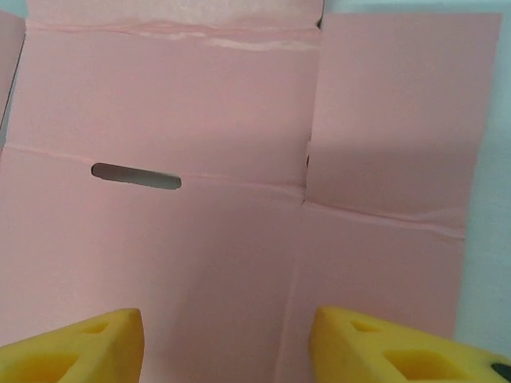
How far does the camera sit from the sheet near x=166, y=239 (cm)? 10.3 cm
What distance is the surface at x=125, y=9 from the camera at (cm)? 11.1 cm
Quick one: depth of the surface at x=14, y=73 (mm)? 124 mm
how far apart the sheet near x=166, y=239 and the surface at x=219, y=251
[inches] 0.6 in
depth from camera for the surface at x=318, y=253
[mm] 93 mm
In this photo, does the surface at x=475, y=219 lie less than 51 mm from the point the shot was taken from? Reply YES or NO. NO
